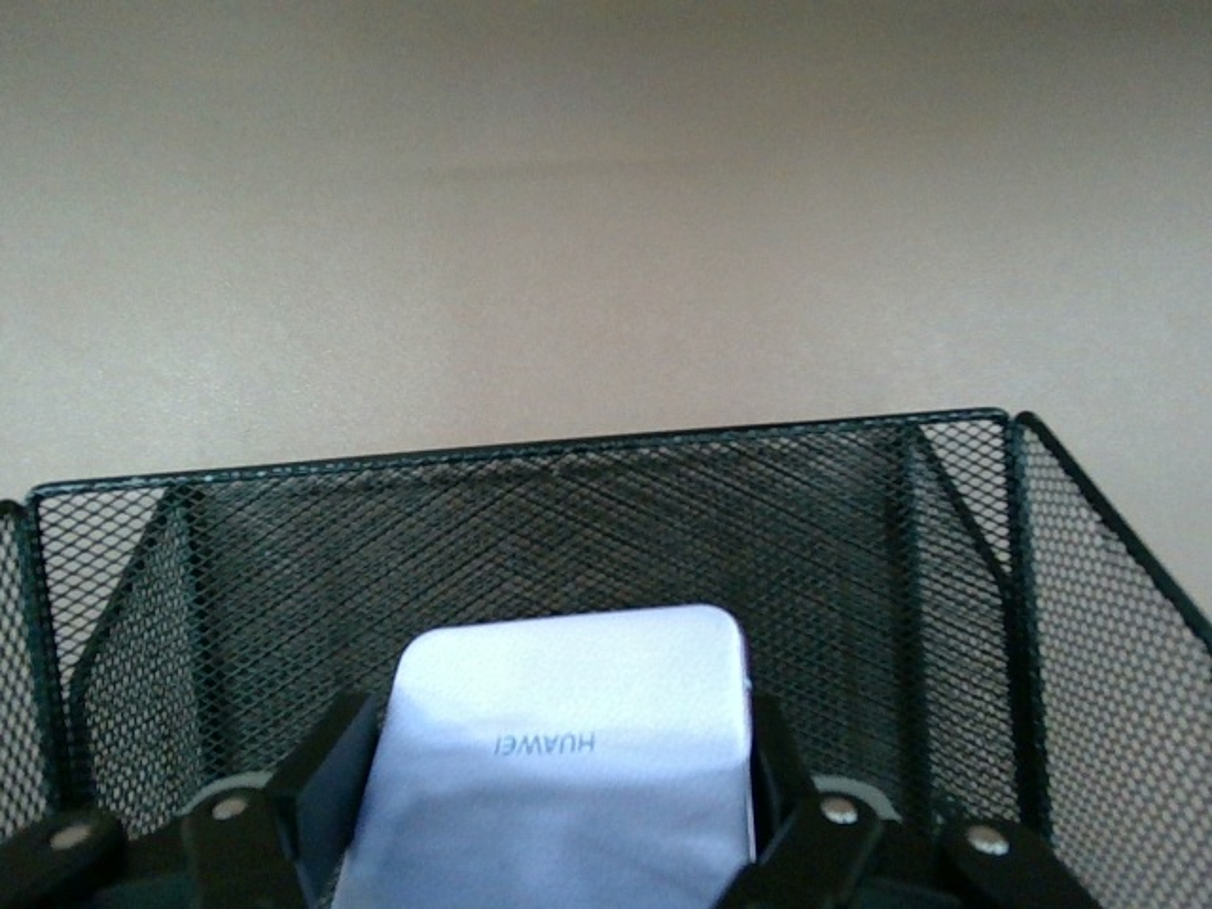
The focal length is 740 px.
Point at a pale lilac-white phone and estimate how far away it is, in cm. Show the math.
Location: (570, 699)
Edges: (375, 756), (752, 756)
Size in the image = 752 − 375 = 377 px
Physical size ≈ 6.9 cm
Distance = focal length × physical size / size in the image = 740 × 6.9 / 377 = 13.5 cm
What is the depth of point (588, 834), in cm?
12.6
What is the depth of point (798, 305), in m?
0.254
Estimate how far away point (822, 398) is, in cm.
25.5
